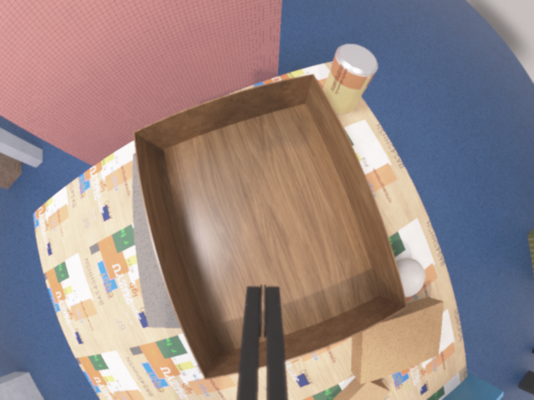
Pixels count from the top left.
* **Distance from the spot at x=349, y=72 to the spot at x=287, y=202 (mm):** 216
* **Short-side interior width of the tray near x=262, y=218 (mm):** 279
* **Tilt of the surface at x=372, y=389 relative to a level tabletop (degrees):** 1
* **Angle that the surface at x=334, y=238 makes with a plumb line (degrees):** 90
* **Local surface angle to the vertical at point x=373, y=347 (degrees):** 90
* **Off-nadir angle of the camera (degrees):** 11
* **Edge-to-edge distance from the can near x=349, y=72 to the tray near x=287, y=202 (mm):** 30
